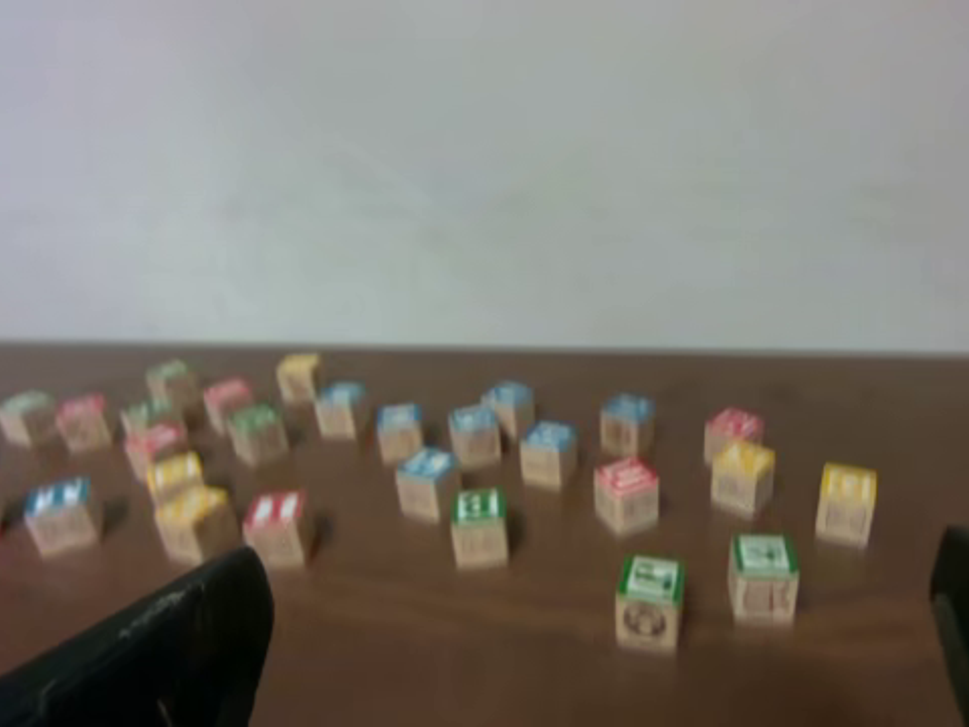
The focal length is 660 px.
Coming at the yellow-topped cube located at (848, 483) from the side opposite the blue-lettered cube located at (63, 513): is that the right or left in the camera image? Right.
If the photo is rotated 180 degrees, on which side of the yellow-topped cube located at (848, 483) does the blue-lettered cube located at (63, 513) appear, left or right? Right.
